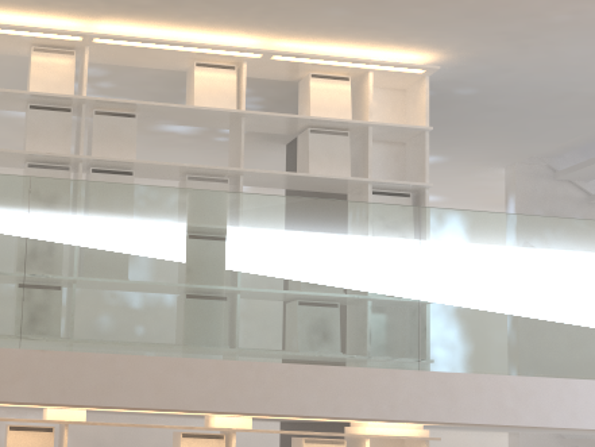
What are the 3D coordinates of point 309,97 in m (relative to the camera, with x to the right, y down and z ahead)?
(0.07, -0.72, 6.90)

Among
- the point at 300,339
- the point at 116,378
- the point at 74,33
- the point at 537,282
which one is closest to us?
the point at 116,378

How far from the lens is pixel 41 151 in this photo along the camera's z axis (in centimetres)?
637

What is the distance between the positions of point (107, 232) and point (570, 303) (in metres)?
2.22

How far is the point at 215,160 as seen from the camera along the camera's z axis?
9667 millimetres

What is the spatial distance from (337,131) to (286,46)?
572 mm

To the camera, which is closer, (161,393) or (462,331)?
(161,393)

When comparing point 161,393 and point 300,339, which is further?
point 300,339

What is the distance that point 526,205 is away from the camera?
31.5 ft

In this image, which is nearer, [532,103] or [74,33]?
[74,33]

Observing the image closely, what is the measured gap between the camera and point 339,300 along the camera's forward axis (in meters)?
5.52

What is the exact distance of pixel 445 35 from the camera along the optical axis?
6595 millimetres

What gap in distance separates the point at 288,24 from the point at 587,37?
62.8 inches

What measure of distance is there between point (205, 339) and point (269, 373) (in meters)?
0.32

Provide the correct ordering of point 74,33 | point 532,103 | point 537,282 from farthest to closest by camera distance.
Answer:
point 532,103
point 74,33
point 537,282

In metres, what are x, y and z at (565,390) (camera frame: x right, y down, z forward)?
(1.20, 0.76, 5.65)

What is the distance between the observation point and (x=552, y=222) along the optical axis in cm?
589

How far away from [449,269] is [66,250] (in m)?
1.79

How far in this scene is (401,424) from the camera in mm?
6700

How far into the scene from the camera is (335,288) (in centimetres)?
552

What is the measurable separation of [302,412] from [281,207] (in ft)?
3.06

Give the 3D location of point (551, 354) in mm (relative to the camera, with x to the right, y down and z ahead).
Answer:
(1166, 607, 5778)

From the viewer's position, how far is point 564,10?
20.3 ft
